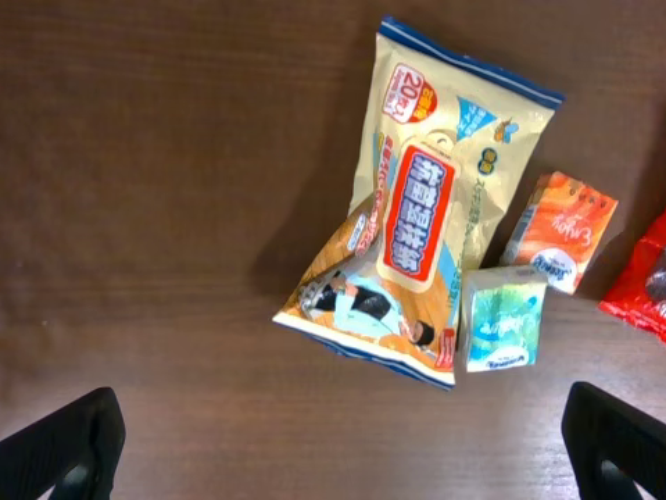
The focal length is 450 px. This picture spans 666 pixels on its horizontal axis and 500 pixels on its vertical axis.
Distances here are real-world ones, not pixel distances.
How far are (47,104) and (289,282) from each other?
208 millimetres

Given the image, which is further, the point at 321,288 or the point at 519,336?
the point at 519,336

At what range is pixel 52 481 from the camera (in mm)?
75

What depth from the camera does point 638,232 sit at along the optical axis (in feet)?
1.132

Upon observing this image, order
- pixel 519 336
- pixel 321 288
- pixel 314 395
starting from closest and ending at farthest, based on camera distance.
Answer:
pixel 321 288 → pixel 519 336 → pixel 314 395

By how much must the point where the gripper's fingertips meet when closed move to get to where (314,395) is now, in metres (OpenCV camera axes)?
(-0.016, 0.076, 0.248)

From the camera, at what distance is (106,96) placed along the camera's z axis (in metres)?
0.317

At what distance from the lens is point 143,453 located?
0.340 metres

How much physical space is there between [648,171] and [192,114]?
348 mm

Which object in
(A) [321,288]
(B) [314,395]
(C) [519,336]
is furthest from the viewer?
(B) [314,395]

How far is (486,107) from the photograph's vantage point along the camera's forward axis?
305mm

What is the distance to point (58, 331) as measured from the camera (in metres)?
0.329

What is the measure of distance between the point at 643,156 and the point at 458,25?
6.90 inches

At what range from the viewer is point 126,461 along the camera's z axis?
340 mm

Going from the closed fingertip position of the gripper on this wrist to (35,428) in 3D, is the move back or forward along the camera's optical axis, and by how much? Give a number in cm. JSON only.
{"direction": "back", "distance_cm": 2.0}

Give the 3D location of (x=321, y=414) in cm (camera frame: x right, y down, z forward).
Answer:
(-0.9, 12.6, 34.5)

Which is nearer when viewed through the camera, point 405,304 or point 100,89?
point 405,304

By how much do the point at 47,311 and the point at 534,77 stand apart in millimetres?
395

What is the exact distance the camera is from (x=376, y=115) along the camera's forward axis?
11.48 inches

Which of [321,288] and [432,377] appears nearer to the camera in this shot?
[321,288]

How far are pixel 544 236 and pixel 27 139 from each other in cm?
36.8

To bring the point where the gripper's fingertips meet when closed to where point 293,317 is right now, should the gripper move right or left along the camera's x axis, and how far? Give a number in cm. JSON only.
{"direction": "left", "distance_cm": 2.8}

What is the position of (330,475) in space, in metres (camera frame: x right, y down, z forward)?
(-0.001, 0.176, 0.350)

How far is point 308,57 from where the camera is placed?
0.321 meters

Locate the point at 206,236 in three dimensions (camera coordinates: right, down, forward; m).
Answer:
(-0.091, -0.009, 0.328)

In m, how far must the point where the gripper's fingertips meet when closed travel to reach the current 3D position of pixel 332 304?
0.197

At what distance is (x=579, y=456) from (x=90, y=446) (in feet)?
0.313
